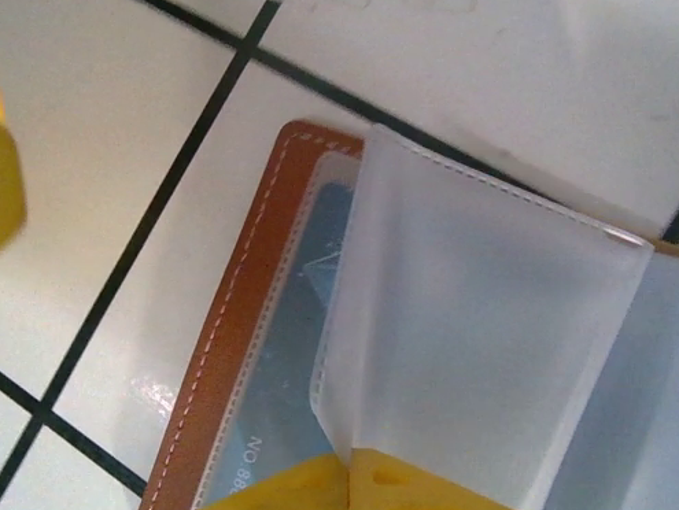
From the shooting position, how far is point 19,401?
0.129m

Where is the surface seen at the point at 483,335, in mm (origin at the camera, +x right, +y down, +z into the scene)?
(29, 16, 107)

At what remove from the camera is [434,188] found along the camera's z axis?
0.114 metres

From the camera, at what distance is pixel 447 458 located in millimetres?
106

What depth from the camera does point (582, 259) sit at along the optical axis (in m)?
0.105

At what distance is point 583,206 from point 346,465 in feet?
0.229

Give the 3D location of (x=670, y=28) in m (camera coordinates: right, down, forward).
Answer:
(0.066, -0.045, 0.111)

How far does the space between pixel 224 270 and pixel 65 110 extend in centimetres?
5.9

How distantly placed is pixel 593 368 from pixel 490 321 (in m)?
0.021

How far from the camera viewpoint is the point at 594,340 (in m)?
0.103

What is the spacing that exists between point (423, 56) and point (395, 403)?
74 millimetres

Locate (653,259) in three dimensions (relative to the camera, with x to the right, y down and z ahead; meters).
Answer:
(0.060, 0.001, 0.104)

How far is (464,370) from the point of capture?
0.107 metres

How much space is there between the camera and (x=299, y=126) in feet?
0.402

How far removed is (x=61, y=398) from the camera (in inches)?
5.00

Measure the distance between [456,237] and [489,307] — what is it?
0.016 m

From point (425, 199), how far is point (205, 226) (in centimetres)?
5.0

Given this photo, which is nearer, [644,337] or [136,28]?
[644,337]

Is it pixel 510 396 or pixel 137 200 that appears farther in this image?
pixel 137 200

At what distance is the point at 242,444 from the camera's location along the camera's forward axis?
11.6 cm
